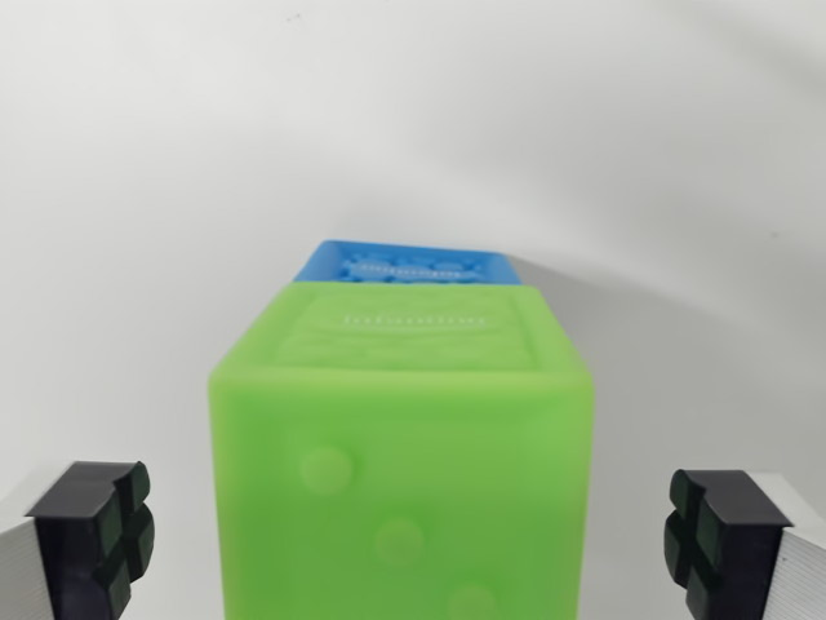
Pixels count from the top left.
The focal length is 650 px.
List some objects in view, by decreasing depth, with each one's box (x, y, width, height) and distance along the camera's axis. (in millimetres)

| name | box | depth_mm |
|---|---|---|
| blue block | [296, 240, 225, 44] | 167 |
| green block | [210, 283, 382, 337] | 91 |

